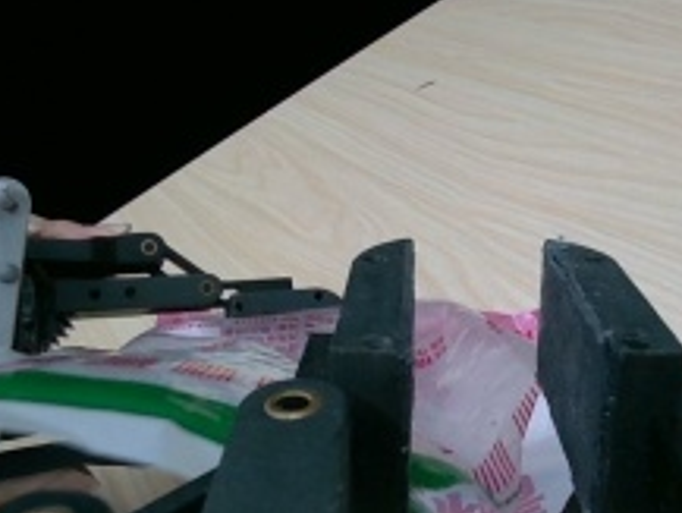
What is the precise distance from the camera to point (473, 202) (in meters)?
0.382

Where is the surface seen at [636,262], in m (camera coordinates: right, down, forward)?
(0.138, 0.003, 0.305)

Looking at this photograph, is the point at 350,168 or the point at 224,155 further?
the point at 224,155

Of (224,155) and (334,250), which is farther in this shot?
(224,155)

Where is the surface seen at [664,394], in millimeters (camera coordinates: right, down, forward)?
(36, 15, 72)

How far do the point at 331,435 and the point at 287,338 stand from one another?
146mm

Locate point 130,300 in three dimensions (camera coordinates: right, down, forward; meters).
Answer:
(-0.063, 0.013, 0.217)

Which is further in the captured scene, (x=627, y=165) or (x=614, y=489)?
(x=627, y=165)

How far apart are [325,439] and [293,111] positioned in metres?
0.503

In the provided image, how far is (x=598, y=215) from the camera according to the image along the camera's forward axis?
33.7cm

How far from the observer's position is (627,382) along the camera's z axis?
2.83 inches

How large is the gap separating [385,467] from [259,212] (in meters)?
0.390

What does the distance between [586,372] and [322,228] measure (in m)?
0.341

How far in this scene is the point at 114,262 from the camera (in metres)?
0.223

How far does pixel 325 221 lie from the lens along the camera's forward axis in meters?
0.422

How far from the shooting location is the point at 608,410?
0.073 m

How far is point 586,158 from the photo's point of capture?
1.222 feet

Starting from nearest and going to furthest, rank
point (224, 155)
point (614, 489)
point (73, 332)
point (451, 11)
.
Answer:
point (614, 489) → point (73, 332) → point (224, 155) → point (451, 11)

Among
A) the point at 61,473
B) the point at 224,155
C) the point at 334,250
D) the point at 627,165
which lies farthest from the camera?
the point at 224,155

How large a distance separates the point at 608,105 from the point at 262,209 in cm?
23.0

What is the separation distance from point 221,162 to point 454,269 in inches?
9.71

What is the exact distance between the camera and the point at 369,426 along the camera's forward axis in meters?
0.076

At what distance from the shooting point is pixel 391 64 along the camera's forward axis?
0.549 m
